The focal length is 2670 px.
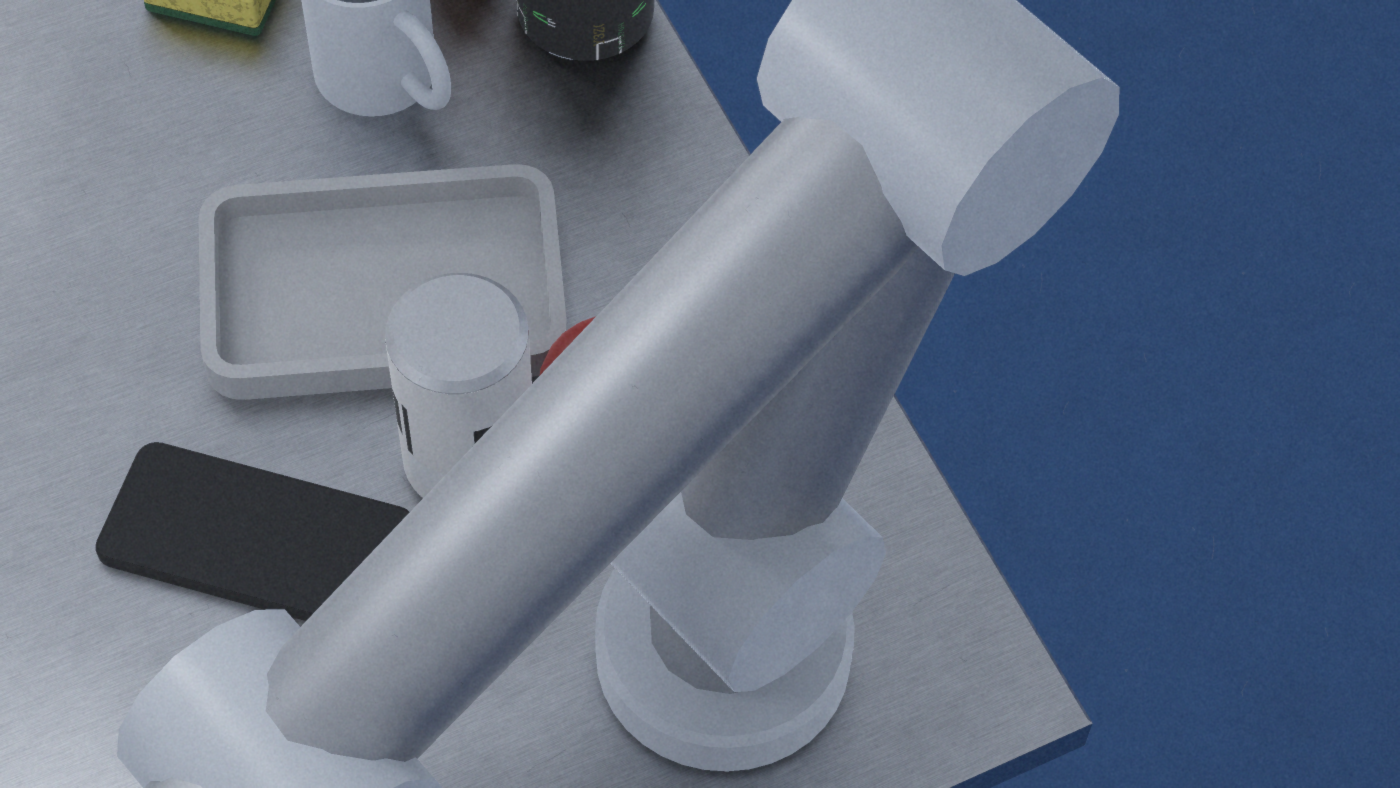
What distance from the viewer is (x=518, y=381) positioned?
4.061 ft

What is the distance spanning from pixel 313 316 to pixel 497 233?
0.106 meters

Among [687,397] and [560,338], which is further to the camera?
[560,338]

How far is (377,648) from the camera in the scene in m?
1.047

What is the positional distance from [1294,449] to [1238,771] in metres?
0.327

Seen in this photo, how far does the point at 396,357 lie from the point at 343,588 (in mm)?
177

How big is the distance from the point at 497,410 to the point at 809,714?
20.1 centimetres

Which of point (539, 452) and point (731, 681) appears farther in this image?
point (731, 681)

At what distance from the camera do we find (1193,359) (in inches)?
97.51

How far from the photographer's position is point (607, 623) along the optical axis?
124.9 centimetres

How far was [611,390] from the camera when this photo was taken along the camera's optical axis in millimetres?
1014

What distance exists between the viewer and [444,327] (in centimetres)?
122.9

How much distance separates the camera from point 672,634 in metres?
1.203

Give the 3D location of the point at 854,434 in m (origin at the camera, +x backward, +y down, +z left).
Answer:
(-1.091, 0.017, -0.063)

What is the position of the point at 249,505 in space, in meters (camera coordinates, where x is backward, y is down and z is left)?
(-1.308, 0.055, 0.220)

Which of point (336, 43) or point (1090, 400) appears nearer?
point (336, 43)

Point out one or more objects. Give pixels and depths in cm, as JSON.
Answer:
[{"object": "can", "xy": [453, 368], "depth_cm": 121.8}, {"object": "mug", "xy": [376, 55], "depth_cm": 139.8}]

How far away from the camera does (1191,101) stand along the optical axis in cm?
263.2
